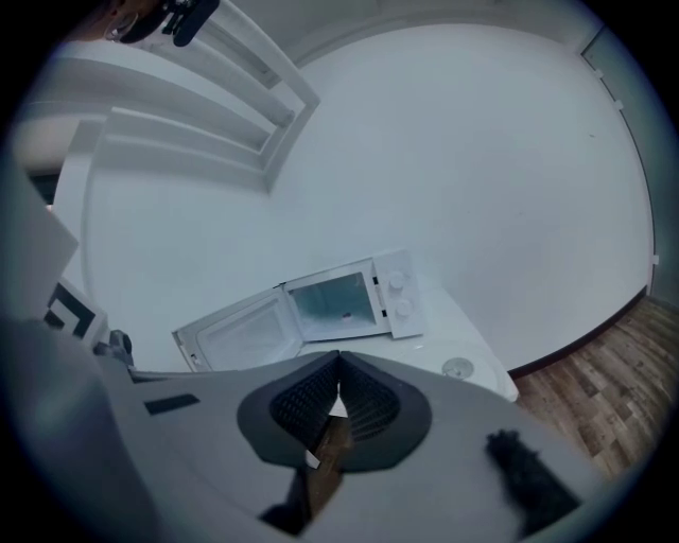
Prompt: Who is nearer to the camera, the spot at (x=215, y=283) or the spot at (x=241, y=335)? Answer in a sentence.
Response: The spot at (x=241, y=335) is closest.

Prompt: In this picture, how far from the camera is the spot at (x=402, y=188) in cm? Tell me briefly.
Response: 66.6 centimeters.

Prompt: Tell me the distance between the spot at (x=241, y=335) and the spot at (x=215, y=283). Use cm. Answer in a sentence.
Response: I'd say 34.0 centimeters.

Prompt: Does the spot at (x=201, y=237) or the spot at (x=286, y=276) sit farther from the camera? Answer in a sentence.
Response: The spot at (x=286, y=276) is further.

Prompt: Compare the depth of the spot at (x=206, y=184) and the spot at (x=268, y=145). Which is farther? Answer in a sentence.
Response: The farther one is the spot at (x=268, y=145).

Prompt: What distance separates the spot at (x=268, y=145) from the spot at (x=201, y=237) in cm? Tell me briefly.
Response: About 79.9 centimeters apart.

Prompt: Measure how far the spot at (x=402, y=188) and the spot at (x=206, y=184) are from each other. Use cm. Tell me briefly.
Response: Roughly 92.3 centimeters in a straight line.

